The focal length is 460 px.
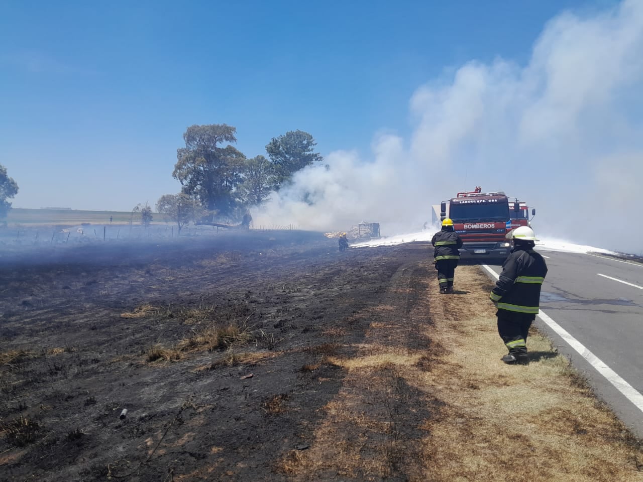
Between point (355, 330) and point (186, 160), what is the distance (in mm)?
53732

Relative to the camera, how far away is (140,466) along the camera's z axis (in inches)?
149

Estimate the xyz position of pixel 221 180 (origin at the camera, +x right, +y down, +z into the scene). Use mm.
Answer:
(-13029, -7909, 59719)

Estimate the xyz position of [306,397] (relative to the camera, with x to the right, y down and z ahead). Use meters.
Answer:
(-0.16, 1.65, 4.80)

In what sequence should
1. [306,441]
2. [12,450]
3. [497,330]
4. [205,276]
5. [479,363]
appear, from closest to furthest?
[306,441] < [12,450] < [479,363] < [497,330] < [205,276]

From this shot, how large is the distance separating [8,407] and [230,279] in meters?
13.9

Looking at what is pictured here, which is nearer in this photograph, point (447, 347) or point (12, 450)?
point (12, 450)

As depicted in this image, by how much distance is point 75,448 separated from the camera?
441cm

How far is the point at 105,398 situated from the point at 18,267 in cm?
1687

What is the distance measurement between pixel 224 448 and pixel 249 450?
0.25 meters

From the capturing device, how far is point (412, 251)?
1041 inches

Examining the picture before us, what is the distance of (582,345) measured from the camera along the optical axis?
271 inches

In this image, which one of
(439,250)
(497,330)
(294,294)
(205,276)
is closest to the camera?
(497,330)

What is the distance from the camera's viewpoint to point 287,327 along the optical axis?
8.52 meters

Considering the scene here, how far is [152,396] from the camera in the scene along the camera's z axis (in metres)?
5.57

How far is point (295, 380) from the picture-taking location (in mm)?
5344

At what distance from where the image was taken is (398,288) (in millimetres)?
11914

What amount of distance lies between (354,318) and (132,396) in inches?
165

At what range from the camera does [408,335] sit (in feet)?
23.7

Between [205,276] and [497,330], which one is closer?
[497,330]

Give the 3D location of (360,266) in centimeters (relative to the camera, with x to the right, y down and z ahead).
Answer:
(165, 109, 1934)

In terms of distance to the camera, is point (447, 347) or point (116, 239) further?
point (116, 239)

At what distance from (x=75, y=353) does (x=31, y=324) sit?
169 inches
